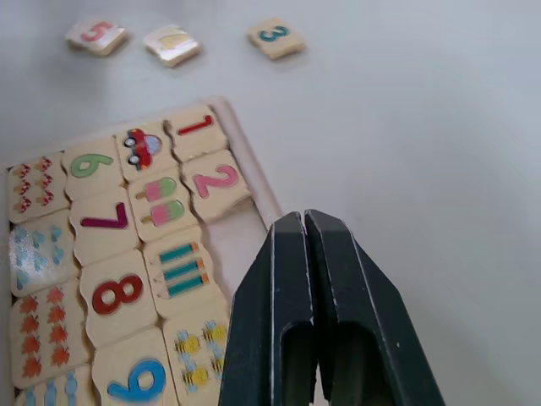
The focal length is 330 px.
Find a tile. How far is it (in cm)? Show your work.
Pixel: (130, 368)
Endpoints: (94, 382), (168, 365)
Apparent size = √((168 − 94)² + (382 − 365)²) = 76 px
Actual size ≈ 2.8 cm
Distance from the camera = focal length × actual size ÷ apparent size = 330 × 2.8 ÷ 76 = 12.2 cm
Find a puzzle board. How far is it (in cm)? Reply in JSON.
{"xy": [128, 251], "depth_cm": 14.9}
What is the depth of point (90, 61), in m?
0.220
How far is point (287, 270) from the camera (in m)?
0.068
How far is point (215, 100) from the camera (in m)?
0.200
